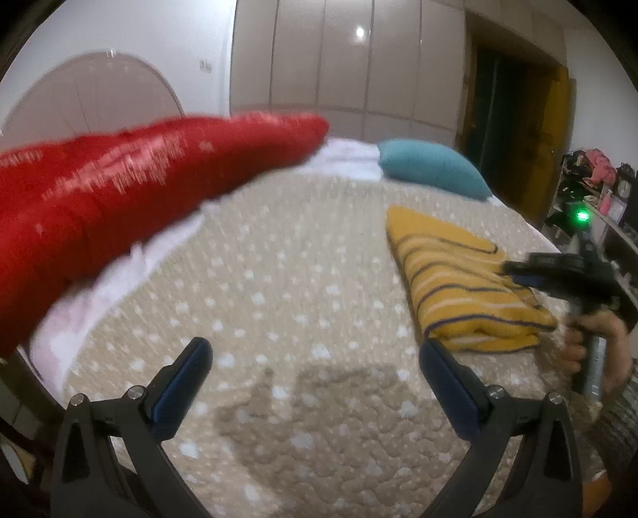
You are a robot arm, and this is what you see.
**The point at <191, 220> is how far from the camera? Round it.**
0.43 meters

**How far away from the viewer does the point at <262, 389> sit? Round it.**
0.19 meters

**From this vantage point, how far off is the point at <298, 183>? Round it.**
0.58 meters

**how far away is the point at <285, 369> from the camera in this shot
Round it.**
0.21 meters

